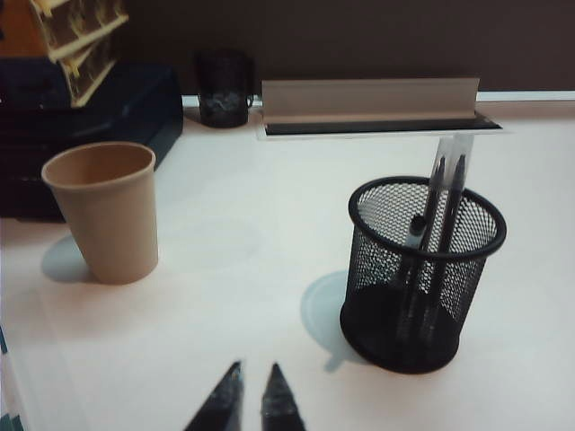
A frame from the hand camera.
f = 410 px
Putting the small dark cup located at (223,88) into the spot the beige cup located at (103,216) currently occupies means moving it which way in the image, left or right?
Left.
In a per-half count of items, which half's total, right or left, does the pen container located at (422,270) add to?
Right.
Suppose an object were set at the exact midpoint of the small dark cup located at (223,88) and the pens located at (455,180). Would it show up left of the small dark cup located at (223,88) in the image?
No.
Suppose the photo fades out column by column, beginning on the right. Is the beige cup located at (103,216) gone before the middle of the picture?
No.
